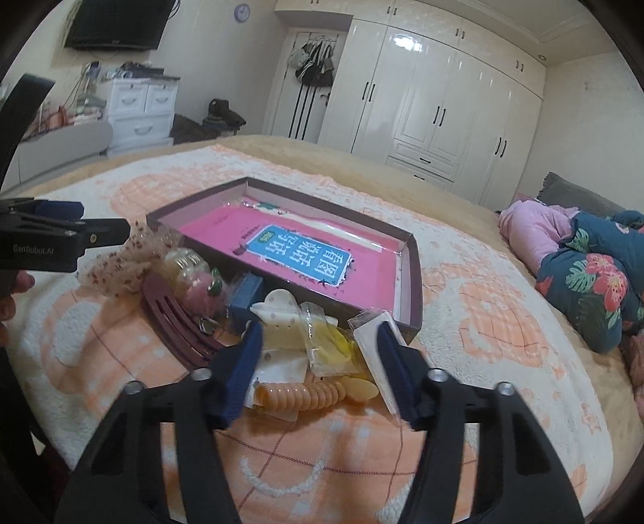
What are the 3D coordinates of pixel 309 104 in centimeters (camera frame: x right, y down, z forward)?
(-13.4, -213.2, 279.6)

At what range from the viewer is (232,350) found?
8.6cm

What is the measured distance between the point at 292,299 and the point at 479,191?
289.5 centimetres

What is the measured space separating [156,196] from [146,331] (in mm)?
293

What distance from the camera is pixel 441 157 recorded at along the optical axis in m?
2.26

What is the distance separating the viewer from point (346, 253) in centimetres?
33.3

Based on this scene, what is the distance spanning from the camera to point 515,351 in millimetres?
234

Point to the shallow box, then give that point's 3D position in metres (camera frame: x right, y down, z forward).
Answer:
[410, 258], at (0.125, -0.009, 0.327)

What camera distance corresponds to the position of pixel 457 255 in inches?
17.33

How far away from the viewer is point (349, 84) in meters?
2.14

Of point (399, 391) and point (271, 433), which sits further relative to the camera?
point (271, 433)

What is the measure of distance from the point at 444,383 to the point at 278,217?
1.145 ft

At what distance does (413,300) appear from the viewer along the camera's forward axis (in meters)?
0.24

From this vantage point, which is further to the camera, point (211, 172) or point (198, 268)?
point (211, 172)

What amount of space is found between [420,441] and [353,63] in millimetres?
2985

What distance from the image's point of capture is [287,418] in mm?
128

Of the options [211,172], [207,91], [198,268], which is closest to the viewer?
[198,268]

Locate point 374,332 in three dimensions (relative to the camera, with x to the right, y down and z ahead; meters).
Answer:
(0.038, 0.046, 0.162)
